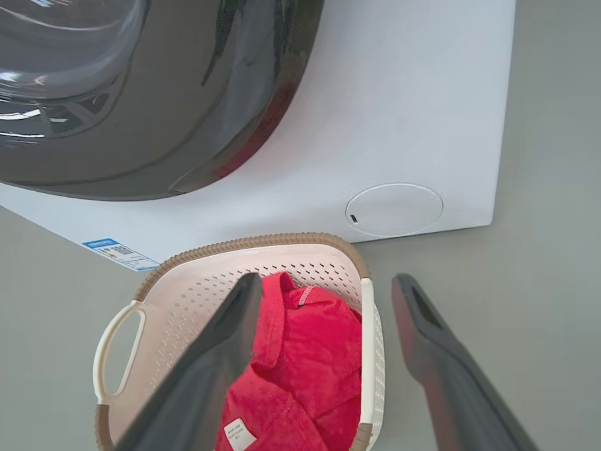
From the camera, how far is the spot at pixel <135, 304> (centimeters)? About 38.7 cm.
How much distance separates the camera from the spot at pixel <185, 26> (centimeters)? About 17.7 cm.
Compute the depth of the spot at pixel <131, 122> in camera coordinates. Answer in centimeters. About 25.1 cm.
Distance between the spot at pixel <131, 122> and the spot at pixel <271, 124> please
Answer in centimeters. About 11.2 cm.
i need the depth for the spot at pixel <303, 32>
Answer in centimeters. About 16.3 cm.
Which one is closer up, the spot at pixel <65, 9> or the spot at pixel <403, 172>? The spot at pixel <65, 9>.
